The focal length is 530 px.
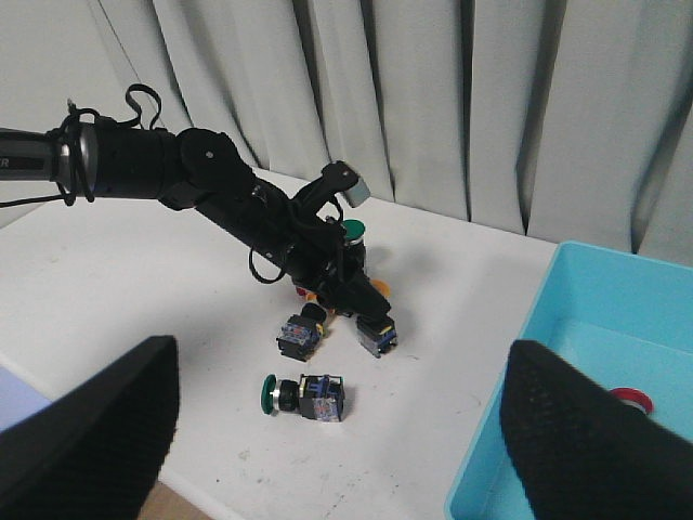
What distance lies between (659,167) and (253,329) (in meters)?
0.48

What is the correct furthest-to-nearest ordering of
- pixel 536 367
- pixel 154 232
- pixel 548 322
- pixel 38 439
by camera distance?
pixel 154 232, pixel 548 322, pixel 536 367, pixel 38 439

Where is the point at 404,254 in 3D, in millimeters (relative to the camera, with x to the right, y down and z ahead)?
(81, 9, 705)

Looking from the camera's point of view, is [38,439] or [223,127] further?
[223,127]

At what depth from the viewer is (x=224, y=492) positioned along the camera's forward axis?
1.593 feet

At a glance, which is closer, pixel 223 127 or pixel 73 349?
pixel 73 349

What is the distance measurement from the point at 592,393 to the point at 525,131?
1.860ft

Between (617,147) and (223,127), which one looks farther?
(223,127)

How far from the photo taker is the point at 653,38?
0.47 m

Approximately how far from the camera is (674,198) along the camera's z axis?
553 mm

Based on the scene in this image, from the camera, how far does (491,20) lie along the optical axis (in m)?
0.53

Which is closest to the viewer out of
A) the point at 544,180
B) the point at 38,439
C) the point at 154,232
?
the point at 38,439

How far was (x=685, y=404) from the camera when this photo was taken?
0.50 meters

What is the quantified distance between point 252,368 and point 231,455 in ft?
0.34

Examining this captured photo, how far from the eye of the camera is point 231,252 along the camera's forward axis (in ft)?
2.49

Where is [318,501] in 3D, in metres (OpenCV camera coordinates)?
(-0.021, 0.221, 0.468)

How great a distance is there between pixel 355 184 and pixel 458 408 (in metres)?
0.24

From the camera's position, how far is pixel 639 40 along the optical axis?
475mm

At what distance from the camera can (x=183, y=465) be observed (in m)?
0.51

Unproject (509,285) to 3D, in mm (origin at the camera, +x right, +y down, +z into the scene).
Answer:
(198, 45, 637)

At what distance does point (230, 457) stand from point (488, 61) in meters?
0.47

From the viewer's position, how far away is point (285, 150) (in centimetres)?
85.6
